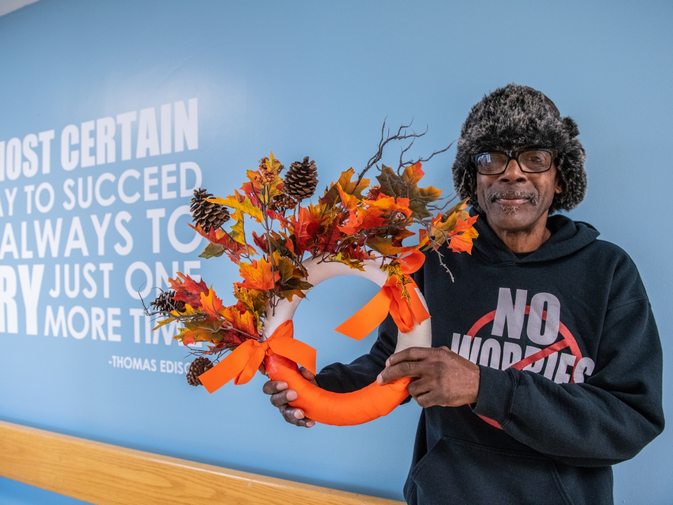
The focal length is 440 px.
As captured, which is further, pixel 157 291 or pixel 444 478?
pixel 157 291

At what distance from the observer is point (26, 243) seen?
174cm

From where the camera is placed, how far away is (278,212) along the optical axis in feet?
2.25

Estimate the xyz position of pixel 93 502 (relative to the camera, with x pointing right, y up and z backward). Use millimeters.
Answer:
(-824, -846, -1488)

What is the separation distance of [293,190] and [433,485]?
2.05 ft

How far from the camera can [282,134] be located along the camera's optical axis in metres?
1.26

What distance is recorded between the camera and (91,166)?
5.20ft

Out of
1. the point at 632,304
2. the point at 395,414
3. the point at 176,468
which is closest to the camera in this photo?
the point at 632,304

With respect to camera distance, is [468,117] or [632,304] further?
[468,117]

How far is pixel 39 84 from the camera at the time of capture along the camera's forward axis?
1.73m

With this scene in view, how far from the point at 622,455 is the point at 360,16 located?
1131 mm

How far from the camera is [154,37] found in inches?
58.0

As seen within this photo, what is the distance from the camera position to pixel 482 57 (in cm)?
105

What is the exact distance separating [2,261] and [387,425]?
171cm

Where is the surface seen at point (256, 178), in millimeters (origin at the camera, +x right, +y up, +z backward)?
(-117, 109, -644)

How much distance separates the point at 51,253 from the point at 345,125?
49.7 inches

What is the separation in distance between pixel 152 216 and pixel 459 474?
118 centimetres

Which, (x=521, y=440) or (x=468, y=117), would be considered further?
(x=468, y=117)

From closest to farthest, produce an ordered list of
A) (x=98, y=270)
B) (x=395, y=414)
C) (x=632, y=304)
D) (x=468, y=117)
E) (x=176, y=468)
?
(x=632, y=304) → (x=468, y=117) → (x=395, y=414) → (x=176, y=468) → (x=98, y=270)

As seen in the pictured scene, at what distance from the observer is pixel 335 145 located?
120 cm

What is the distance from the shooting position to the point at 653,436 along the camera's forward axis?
2.29ft

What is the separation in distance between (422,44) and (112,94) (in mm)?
1113

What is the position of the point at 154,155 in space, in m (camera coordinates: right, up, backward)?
(-0.60, 0.32, -1.45)
